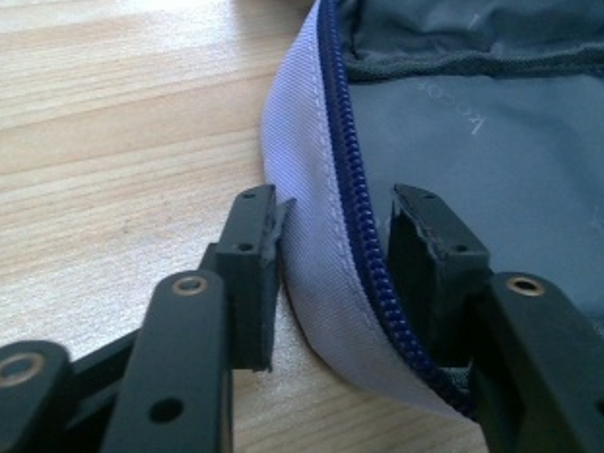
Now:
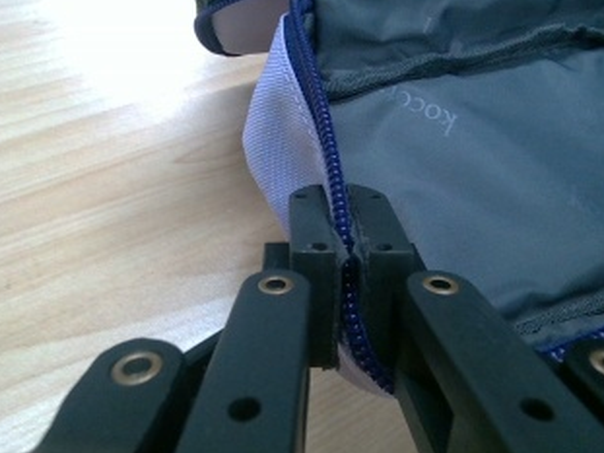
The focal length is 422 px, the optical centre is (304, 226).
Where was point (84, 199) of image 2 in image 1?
[230, 116]
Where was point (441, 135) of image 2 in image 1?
moved
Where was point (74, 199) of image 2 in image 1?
[217, 114]
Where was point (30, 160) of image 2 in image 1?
[155, 49]
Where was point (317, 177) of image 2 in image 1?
moved
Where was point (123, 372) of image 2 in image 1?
on the gripper
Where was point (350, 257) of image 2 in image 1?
on the gripper
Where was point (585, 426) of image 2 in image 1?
on the gripper
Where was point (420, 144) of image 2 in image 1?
moved
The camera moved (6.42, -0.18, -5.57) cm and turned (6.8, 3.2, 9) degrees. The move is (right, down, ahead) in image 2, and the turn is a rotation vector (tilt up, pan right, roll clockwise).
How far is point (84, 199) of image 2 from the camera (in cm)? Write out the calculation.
Same point in image 1: (230, 116)
Lens distortion: small
With the camera's turn undone = (230, 116) rotated by (-6.8, -3.2, -9) degrees = (195, 181)
Shift in x = 195 - 84 = 111 px
Pixels from centre = 195 - 304 = -109 px
Depth = (focal length * move right - pixels from centre * move ahead) / shift = (422 * 6.42 - (-109) * (-5.57)) / 111 = (2709.24 - 607.13) / 111 = 2102.11 / 111 = 18.9 cm
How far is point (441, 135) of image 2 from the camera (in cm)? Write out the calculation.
Same point in image 1: it moved, so can't triangulate
Depth ~ 16.7 cm
